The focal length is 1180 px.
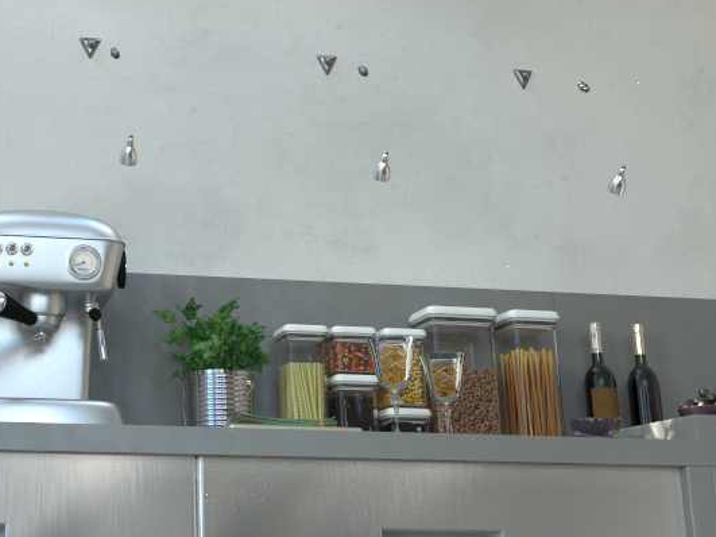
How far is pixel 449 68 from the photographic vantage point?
10.4ft

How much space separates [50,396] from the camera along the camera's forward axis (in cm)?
238

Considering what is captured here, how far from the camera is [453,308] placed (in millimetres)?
2854

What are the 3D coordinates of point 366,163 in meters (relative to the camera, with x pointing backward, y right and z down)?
(-3.03, 0.02, -0.26)

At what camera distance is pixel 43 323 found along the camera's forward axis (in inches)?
91.0

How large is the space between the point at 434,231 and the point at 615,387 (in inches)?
21.9

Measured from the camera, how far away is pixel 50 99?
2.77 m

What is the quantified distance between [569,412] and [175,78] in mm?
1251

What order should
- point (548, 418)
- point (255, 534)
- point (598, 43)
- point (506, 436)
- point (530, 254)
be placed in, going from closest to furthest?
point (255, 534), point (506, 436), point (548, 418), point (530, 254), point (598, 43)

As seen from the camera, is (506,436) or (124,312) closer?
(506,436)

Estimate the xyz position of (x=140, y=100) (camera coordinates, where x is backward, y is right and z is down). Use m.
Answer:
(-2.86, -0.52, -0.41)

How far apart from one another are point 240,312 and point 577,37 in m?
1.23

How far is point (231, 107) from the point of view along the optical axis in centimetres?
294

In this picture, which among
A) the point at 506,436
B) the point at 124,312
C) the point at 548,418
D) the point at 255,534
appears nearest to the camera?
the point at 255,534

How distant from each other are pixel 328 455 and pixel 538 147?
1.30 m

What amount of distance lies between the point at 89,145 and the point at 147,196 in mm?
186

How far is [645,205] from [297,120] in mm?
935

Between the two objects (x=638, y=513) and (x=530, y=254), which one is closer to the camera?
(x=638, y=513)

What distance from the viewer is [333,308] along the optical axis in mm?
2889

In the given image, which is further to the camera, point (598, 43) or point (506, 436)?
point (598, 43)

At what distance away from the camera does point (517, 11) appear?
3.29 m

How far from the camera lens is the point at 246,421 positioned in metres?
2.33

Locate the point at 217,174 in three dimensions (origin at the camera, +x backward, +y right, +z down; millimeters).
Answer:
(-2879, -336, -229)
